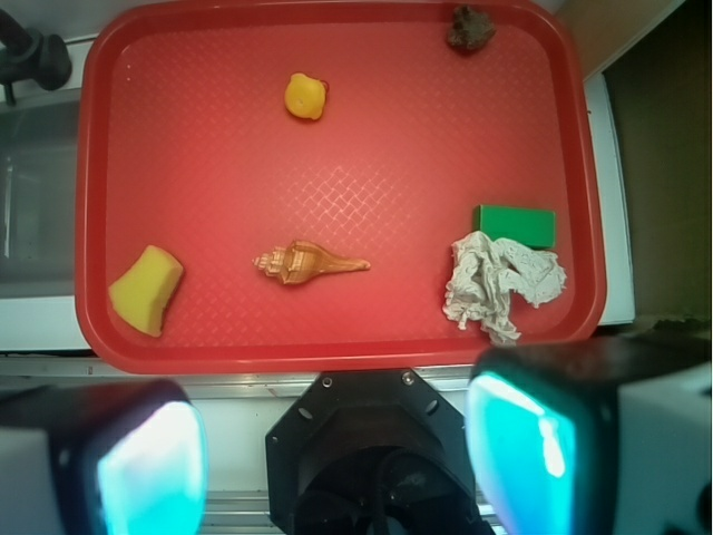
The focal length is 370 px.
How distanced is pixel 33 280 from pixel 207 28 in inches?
10.40

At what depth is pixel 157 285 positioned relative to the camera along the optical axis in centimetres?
27.0

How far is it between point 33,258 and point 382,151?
313 mm

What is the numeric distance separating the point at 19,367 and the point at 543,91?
51.3cm

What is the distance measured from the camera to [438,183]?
11.77 inches

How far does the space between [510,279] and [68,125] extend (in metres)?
0.40

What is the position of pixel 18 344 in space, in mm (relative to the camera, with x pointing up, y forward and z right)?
(-63, 296, -278)

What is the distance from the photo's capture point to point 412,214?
0.30 m

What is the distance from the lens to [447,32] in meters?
0.30

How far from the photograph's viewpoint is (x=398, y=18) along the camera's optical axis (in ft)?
1.00

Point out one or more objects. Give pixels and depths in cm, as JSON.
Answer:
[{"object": "flat green block", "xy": [513, 226], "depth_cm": 28.3}, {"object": "small yellow toy", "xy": [306, 97], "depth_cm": 28.4}, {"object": "seashell", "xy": [303, 264], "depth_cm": 27.0}]

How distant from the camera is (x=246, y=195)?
0.972ft

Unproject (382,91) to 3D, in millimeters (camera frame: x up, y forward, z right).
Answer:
(151, 303, 37)

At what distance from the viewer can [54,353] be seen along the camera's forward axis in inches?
11.66

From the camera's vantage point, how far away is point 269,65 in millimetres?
303
